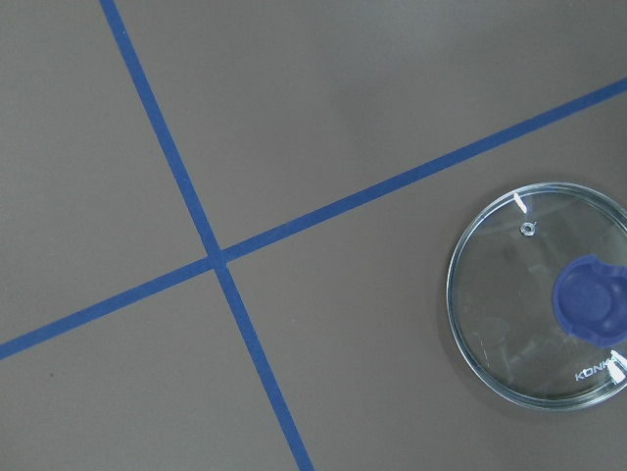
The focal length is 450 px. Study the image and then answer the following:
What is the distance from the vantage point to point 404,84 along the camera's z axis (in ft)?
1.176

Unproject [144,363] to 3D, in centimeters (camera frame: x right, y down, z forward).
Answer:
(-12.4, 9.3, 33.5)

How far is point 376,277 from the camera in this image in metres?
0.350

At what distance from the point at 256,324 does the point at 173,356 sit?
65 mm

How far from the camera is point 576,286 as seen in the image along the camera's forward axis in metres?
0.309

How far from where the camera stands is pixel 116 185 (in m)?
0.340

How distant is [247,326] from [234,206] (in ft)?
0.297

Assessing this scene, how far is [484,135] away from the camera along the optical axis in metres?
0.361

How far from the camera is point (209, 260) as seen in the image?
1.121 ft

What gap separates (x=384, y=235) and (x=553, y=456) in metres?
0.216

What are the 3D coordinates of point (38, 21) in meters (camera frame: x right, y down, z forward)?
(-0.208, -0.163, 0.341)

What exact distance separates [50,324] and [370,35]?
1.070 ft

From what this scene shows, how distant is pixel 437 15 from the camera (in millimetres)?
363

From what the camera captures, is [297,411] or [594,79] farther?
[594,79]

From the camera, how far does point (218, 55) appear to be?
350 mm

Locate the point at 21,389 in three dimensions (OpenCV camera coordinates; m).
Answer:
(-0.212, 0.110, 0.328)

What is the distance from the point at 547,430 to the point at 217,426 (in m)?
0.253

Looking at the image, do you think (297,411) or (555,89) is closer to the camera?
(297,411)

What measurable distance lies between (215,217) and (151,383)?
0.131 meters

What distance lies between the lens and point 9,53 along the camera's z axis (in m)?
0.339
